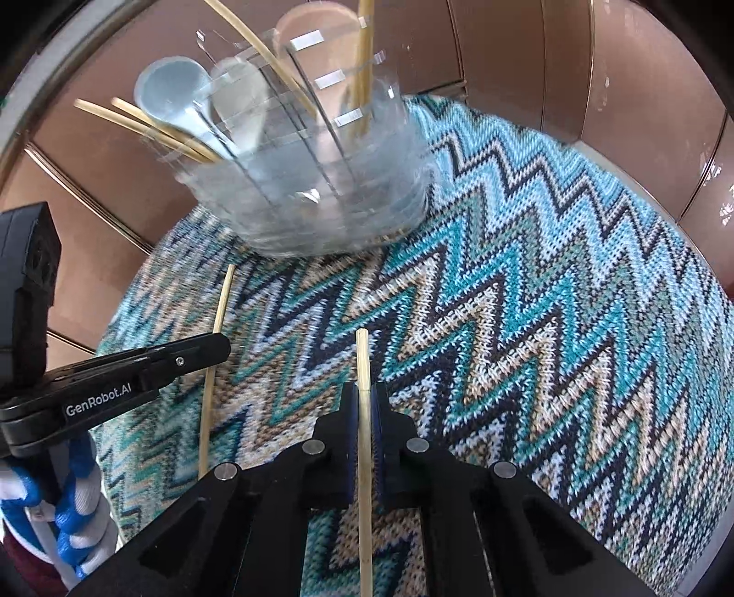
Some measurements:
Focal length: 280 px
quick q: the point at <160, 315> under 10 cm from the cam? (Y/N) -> N
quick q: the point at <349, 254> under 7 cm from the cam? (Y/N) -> N
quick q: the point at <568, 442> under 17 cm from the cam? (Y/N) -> Y
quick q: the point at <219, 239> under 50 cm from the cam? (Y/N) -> Y
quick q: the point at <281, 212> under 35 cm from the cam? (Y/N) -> Y
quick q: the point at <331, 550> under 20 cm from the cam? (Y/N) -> Y
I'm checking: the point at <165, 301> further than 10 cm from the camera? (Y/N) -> Y
